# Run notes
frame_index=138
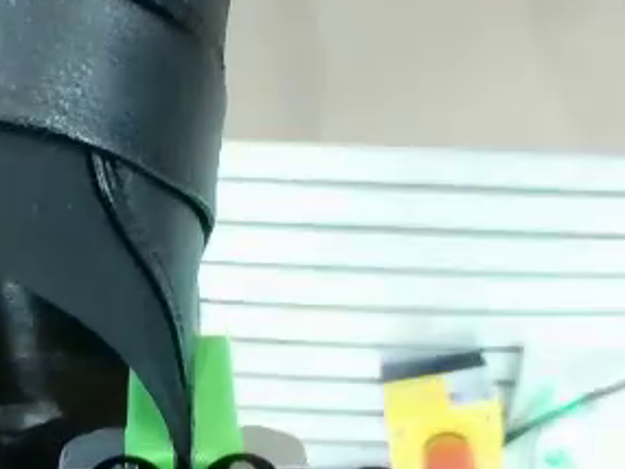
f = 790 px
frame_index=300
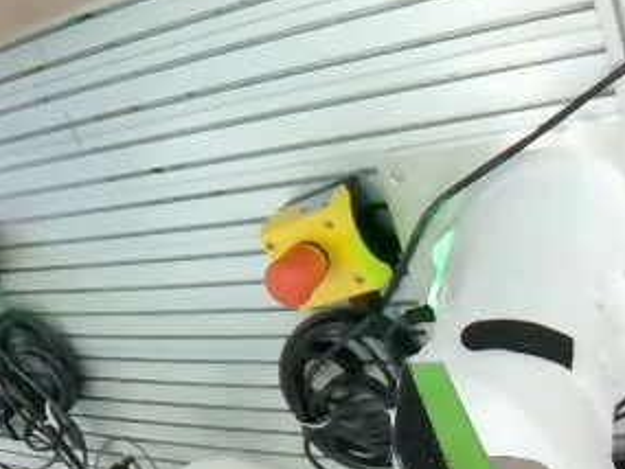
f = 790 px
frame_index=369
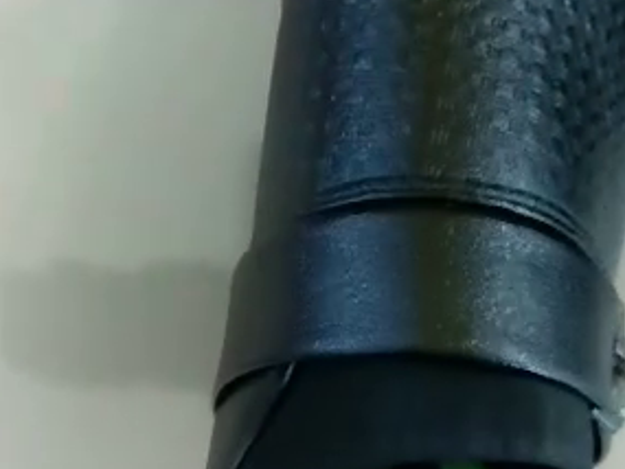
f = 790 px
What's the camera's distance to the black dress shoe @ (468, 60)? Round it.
The depth is 12 centimetres.

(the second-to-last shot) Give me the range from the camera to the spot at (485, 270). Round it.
47 centimetres or so.

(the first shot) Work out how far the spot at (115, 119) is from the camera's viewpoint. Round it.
Close to 9 centimetres.

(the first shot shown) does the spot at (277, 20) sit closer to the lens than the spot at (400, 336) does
yes

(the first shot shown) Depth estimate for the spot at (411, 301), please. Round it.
Close to 52 centimetres.

